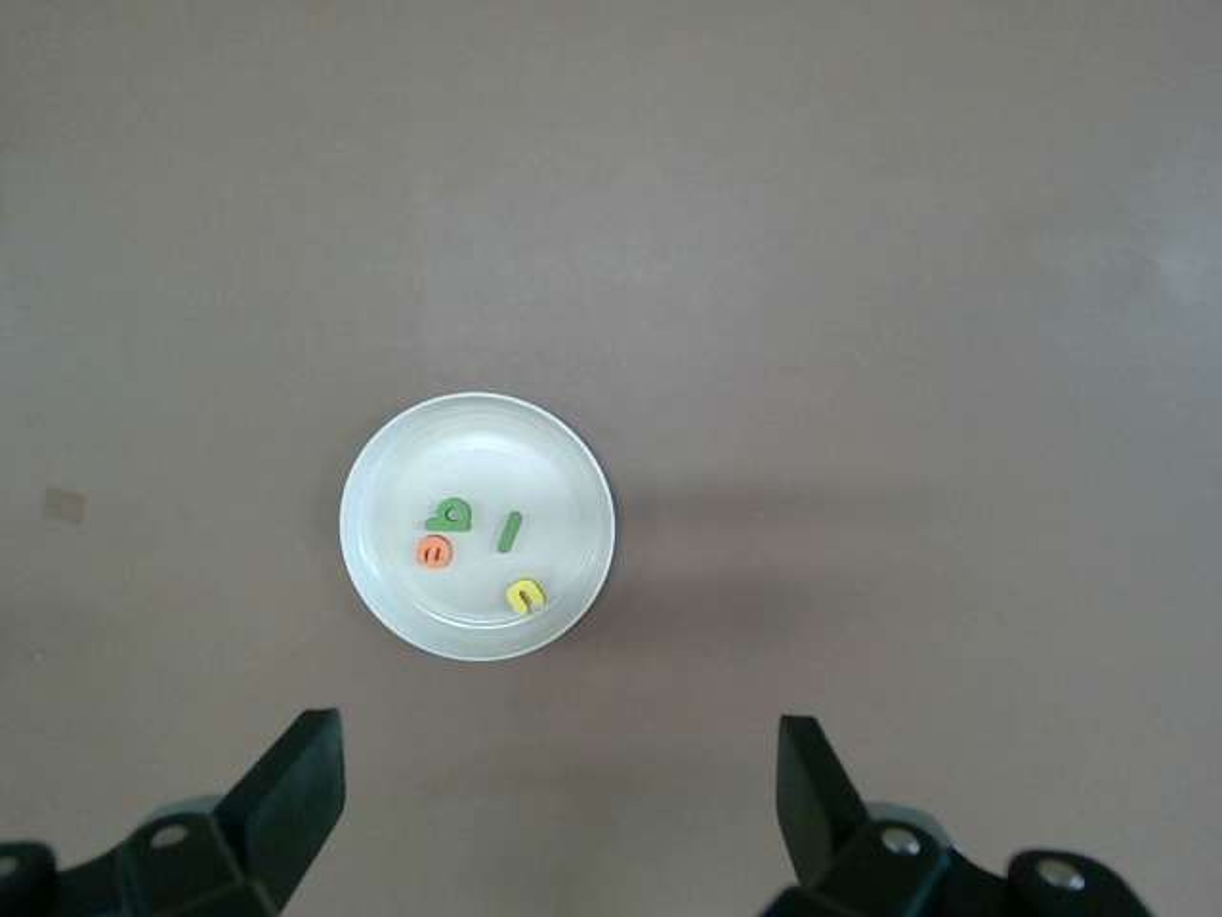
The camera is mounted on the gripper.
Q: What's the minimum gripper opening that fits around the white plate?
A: Around 0.198 metres, I'd say.
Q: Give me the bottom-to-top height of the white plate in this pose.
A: It stands 0.020 metres high.
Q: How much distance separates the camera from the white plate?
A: That's 0.555 metres.
